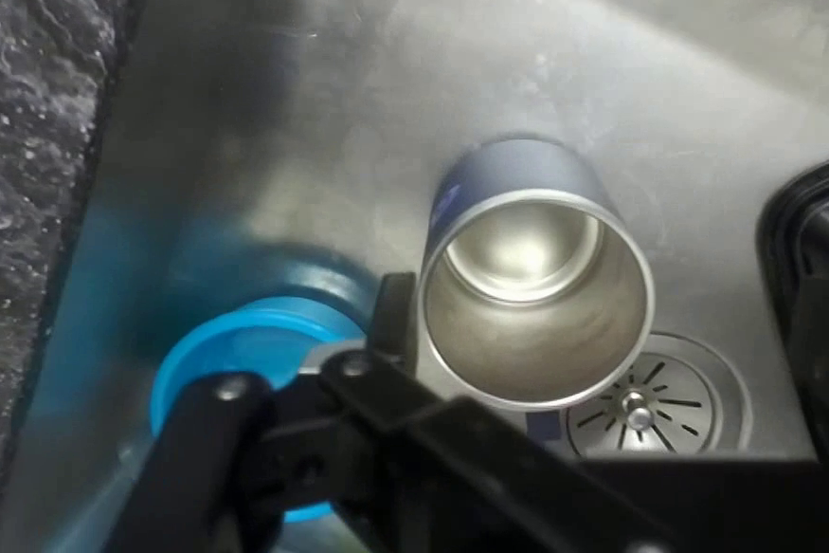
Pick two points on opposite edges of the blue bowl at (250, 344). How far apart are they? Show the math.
Actual size: about 9.2 cm
Opposite edges: (152, 388), (344, 315)
Size in pixels = sqrt((344 - 152)^2 + (388 - 315)^2) = 205 px
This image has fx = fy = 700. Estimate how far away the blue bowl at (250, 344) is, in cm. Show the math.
Distance = focal length * actual size / size in pixels = 700 * 9.2 / 205 = 31.4 cm
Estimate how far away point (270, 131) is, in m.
0.333
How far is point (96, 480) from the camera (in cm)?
31.2
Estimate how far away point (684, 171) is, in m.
0.337
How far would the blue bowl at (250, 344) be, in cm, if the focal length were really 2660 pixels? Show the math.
Distance = focal length * actual size / size in pixels = 2660 * 9.2 / 205 = 119.4 cm
